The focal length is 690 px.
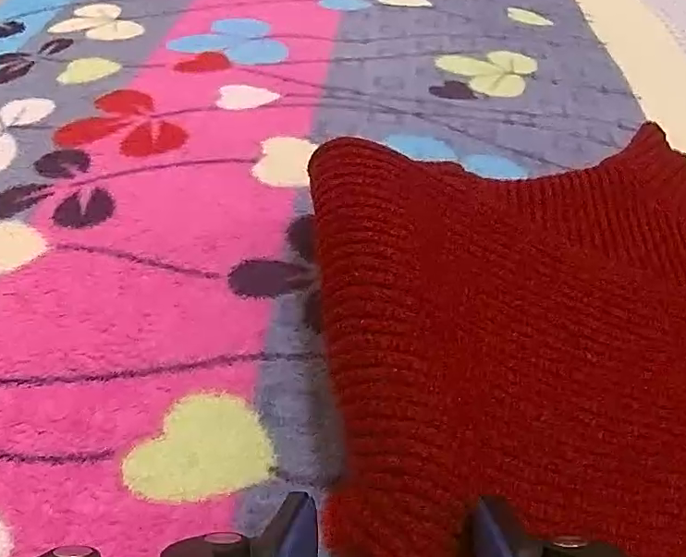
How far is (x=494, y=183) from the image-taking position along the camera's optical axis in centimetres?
28.5

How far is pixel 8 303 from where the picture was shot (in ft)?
0.77

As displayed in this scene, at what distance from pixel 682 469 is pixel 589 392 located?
37mm

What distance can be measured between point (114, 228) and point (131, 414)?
9.5 centimetres

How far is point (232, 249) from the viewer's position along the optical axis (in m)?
0.27

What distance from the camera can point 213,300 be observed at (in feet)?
0.81

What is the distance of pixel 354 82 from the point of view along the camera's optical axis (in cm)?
39.2

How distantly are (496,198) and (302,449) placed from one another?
0.13 metres

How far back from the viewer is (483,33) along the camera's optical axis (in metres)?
0.48

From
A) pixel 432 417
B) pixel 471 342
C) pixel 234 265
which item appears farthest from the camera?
pixel 234 265

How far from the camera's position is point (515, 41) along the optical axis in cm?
47.7

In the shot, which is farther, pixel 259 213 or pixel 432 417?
pixel 259 213

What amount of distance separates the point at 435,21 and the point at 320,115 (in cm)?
18.4

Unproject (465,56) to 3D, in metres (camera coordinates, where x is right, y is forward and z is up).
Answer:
(0.080, 0.442, 0.150)

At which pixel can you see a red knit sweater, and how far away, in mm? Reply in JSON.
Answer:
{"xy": [650, 333], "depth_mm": 221}

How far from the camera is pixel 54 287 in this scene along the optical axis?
243 mm

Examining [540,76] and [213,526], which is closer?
[213,526]

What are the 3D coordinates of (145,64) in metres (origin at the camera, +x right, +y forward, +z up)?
(-0.119, 0.388, 0.129)

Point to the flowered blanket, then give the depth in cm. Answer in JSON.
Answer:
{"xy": [69, 242], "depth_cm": 26.3}
